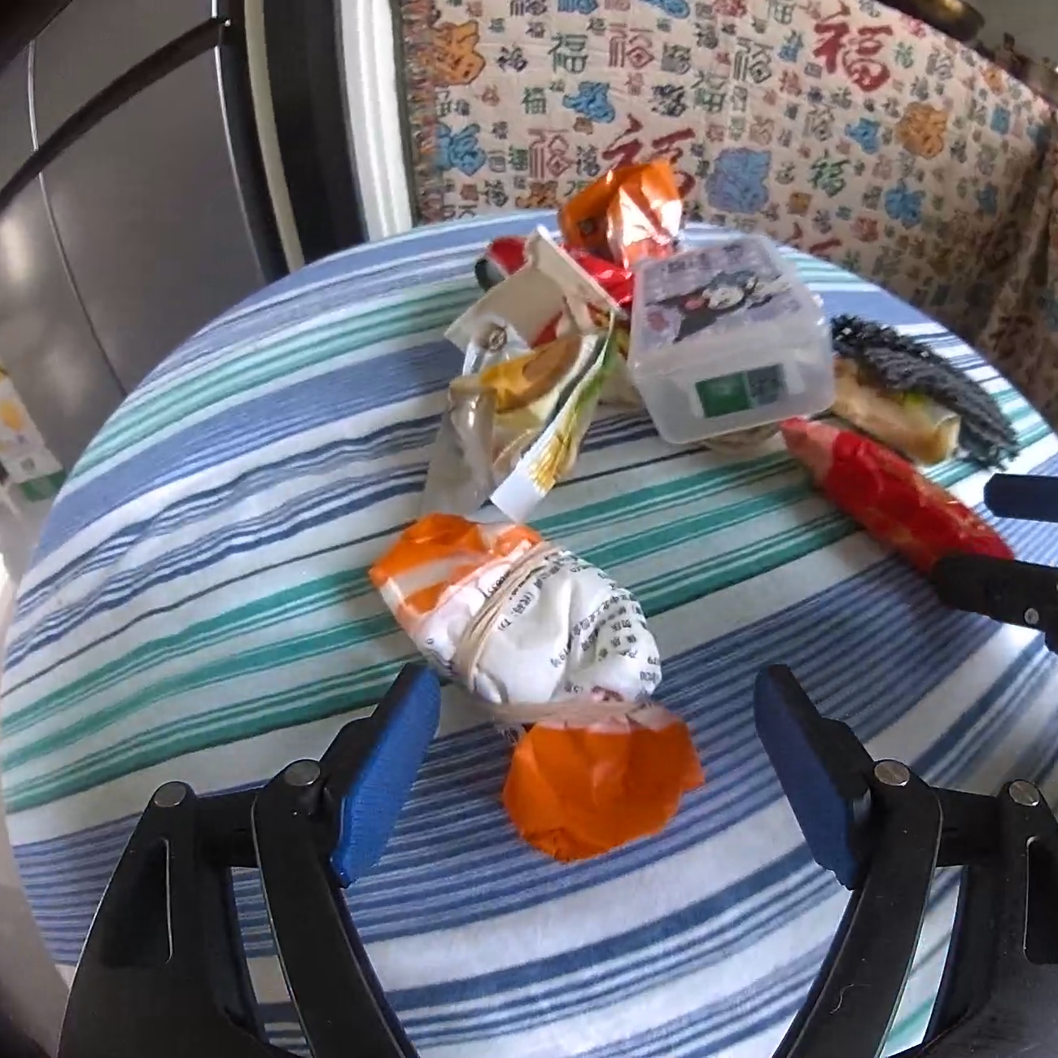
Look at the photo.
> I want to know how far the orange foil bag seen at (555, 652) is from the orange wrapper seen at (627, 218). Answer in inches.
8.5
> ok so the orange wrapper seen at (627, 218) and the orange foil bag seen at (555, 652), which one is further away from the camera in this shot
orange wrapper
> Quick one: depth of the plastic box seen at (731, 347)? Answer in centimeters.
12.0
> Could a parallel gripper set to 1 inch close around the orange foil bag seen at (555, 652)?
No.
